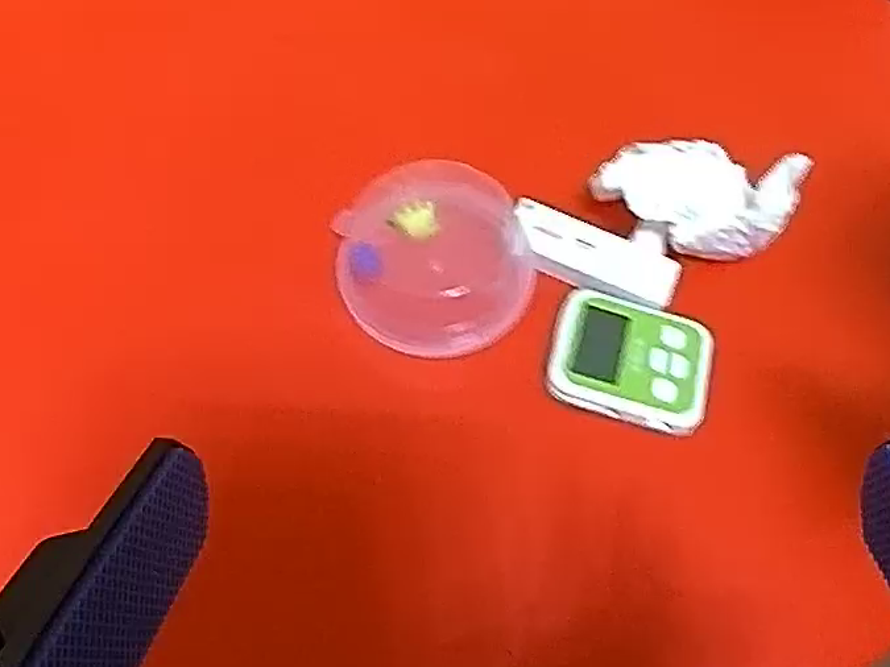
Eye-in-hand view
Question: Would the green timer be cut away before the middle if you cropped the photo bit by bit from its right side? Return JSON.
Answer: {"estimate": "yes"}

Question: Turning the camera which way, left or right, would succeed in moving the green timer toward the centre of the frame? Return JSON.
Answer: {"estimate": "right"}

